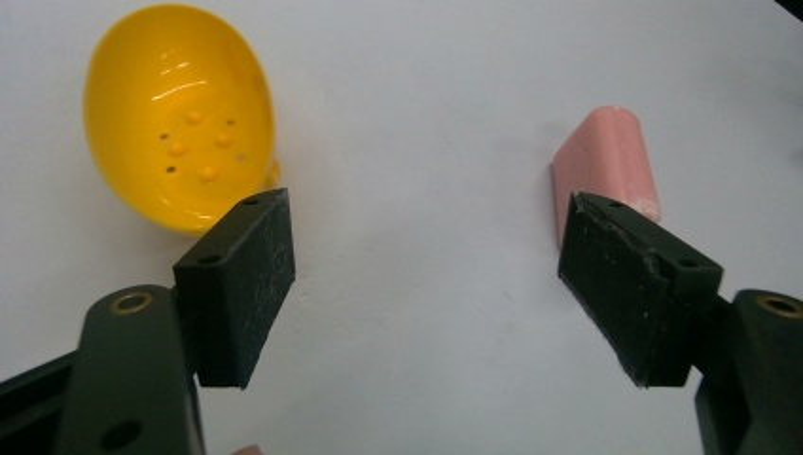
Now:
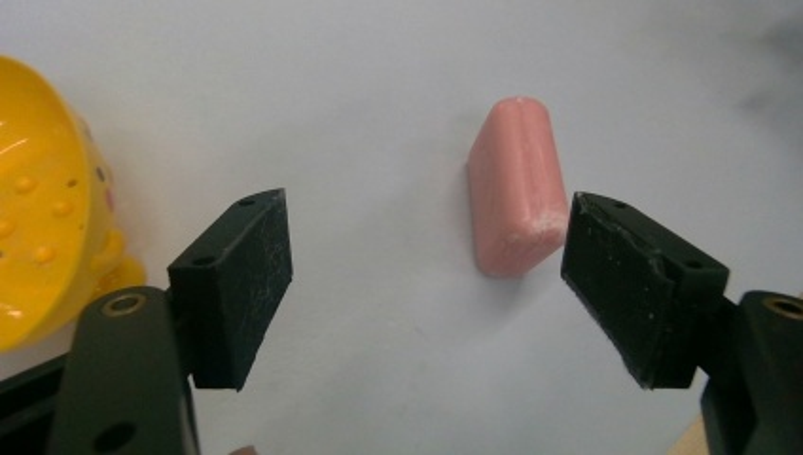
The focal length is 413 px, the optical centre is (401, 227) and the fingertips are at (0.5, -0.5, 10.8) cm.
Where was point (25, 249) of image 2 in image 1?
[194, 167]
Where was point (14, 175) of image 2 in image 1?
[187, 108]
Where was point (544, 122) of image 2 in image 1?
[636, 128]
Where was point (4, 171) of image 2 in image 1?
[180, 104]
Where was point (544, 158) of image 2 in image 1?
[637, 156]
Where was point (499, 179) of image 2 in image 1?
[596, 169]
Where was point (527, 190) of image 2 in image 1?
[623, 179]
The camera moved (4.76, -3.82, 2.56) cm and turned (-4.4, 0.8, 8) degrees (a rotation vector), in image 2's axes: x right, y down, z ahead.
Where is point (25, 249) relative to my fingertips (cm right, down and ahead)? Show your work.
In image 1: (194, 167)
Lens distortion: small
Without the rotation = (194, 167) rotated by (4.4, -0.8, -8) degrees = (176, 164)
Disparity in x = 176 - 25 = 151 px
Pixels from centre = 176 - 401 = -225 px
Depth = (focal length * move right - pixels from centre * move ahead) / disparity = (413 * 4.76 - (-225) * 2.56) / 151 = (1965.88 - (-576)) / 151 = 2541.88 / 151 = 16.8 cm
Right of the camera ~ -15.5 cm
Down from the camera ~ 0.9 cm
Offset = (right, down, depth) - fingertips = (-15.5, 0.9, 16.8) - (0.5, -0.5, 10.8) = (-16.0, 1.4, 6.0) cm
If I closed now, would that point be between the fingertips? no
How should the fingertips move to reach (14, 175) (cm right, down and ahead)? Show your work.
In image 1: (187, 108)
Lens distortion: small
Without the rotation = (187, 108) rotated by (4.4, -0.8, -8) degrees = (157, 105)
Disparity in x = 157 - 14 = 143 px
Pixels from centre = 157 - 401 = -244 px
Depth = (focal length * move right - pixels from centre * move ahead) / disparity = (413 * 4.76 - (-244) * 2.56) / 143 = (1965.88 - (-624.64)) / 143 = 2590.52 / 143 = 18.1 cm
Right of the camera ~ -17.2 cm
Down from the camera ~ -2.3 cm
Offset = (right, down, depth) - fingertips = (-17.2, -2.3, 18.1) - (0.5, -0.5, 10.8) = (-17.7, -1.8, 7.3) cm
If I closed now, would that point be between the fingertips? no
